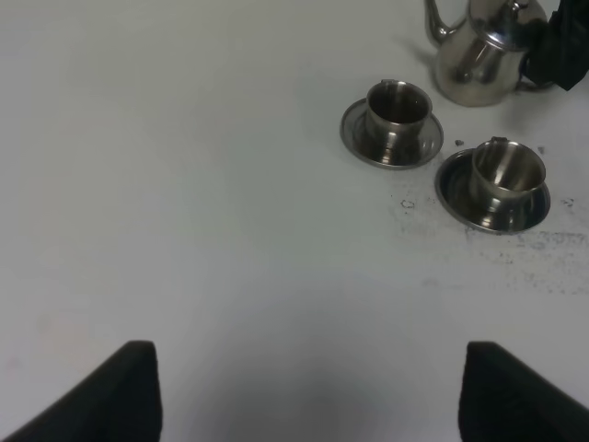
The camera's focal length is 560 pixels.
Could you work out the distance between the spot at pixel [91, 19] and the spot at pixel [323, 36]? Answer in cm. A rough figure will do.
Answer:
About 25 cm apart.
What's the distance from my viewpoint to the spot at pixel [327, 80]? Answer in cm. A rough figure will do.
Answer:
The spot at pixel [327, 80] sits about 57 cm away.
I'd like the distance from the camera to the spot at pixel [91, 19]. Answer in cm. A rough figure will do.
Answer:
Close to 60 cm.
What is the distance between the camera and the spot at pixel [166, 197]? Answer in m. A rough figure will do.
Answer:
That's 0.46 m.
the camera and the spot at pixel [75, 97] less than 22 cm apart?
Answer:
No.
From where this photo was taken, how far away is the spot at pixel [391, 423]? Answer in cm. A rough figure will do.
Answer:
Close to 35 cm.
